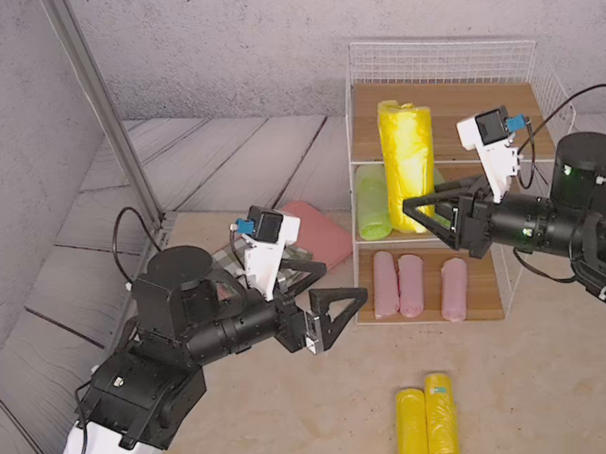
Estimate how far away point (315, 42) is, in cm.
96.7
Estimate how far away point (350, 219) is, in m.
0.826
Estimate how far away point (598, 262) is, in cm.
47.5
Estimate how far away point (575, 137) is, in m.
0.490
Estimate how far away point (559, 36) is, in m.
0.960
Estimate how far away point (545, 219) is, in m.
0.532
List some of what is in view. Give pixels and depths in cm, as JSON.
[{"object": "yellow bag roll", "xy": [412, 430], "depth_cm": 85.6}]
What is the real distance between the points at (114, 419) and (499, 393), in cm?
67.8
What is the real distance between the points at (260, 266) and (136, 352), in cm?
14.1
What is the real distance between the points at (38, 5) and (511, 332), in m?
1.011
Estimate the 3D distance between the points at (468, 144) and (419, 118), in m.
0.061
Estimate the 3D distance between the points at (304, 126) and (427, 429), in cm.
64.5
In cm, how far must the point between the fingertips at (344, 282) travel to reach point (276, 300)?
10.8
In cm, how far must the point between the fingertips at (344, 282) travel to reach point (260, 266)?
11.6
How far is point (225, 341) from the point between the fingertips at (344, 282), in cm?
15.9
